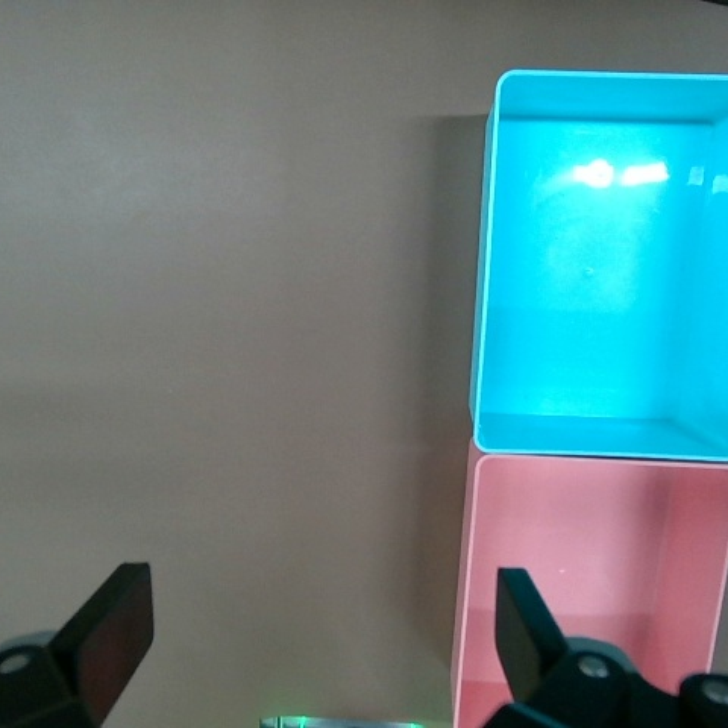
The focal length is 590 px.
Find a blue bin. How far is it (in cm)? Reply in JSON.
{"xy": [634, 185], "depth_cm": 57.4}
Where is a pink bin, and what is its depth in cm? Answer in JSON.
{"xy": [622, 542], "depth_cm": 63.6}
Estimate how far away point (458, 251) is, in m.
0.589
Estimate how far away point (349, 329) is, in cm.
60.7
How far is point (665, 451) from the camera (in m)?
0.530
